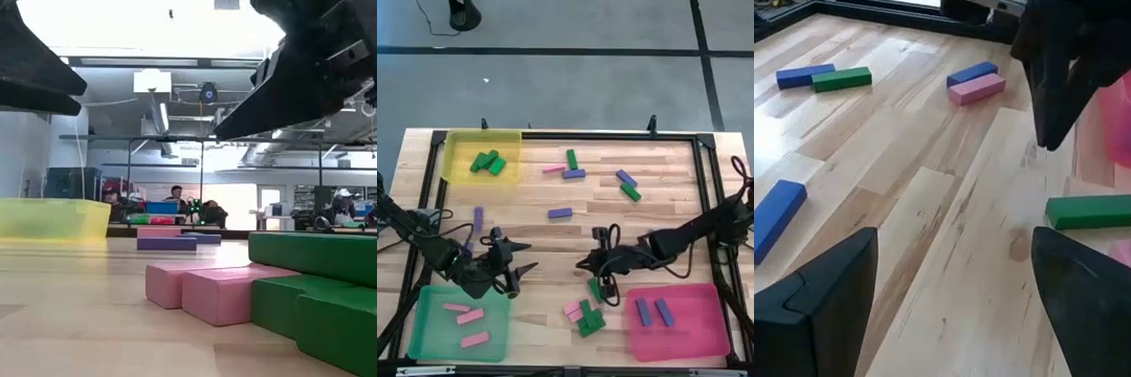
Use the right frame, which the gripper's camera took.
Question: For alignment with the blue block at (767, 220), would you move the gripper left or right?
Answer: Left.

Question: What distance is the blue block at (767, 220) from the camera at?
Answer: 271 mm.

